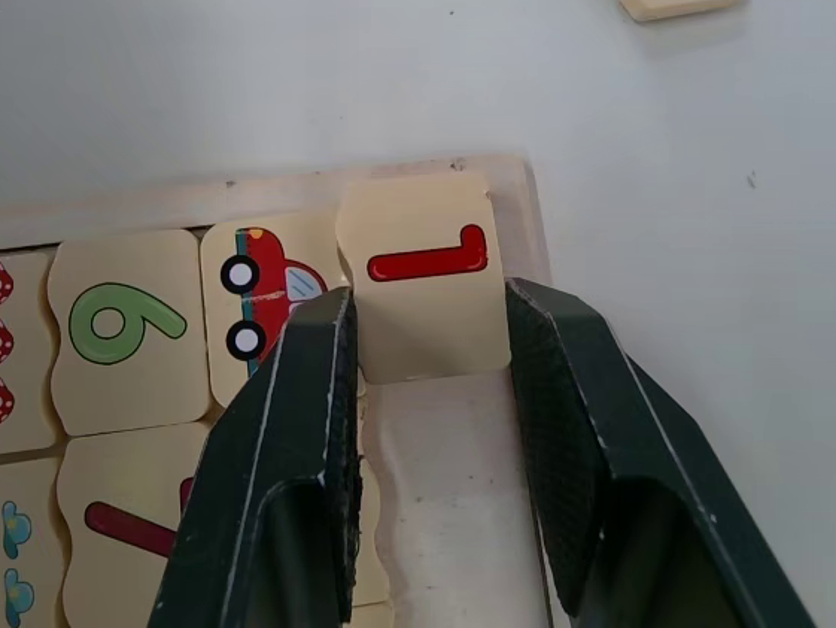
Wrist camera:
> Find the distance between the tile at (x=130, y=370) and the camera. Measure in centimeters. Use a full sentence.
Measured from the camera, the tile at (x=130, y=370) is 10.5 centimeters away.
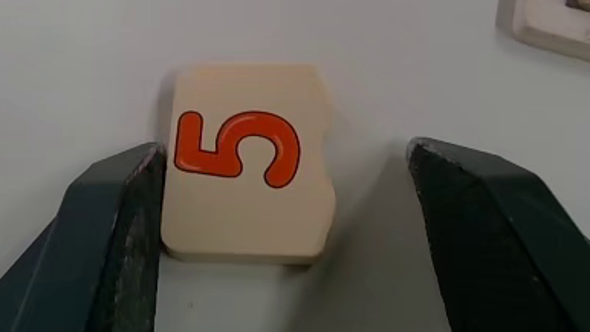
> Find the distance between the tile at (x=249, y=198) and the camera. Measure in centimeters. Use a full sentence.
Measured from the camera, the tile at (x=249, y=198) is 9.7 centimeters away.
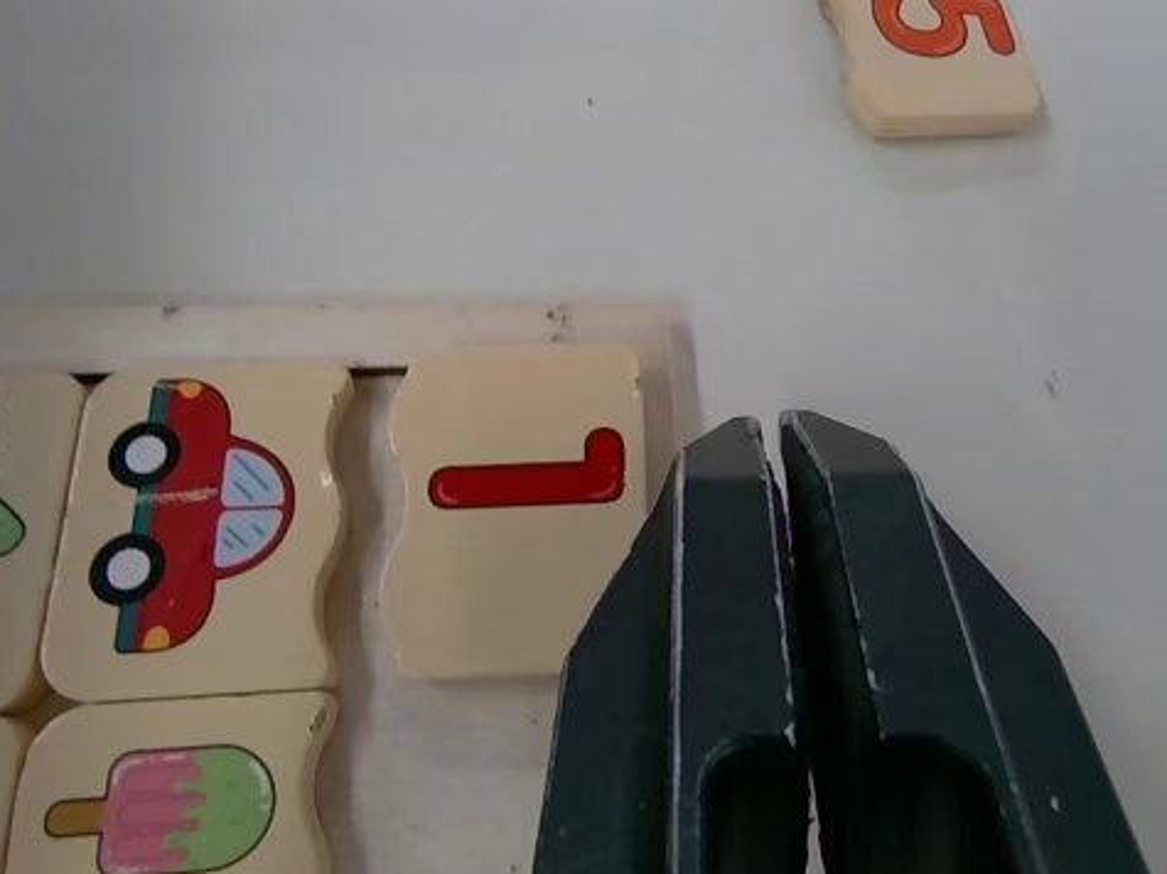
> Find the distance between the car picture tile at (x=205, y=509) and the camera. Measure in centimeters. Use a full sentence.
Measured from the camera, the car picture tile at (x=205, y=509) is 9.9 centimeters away.
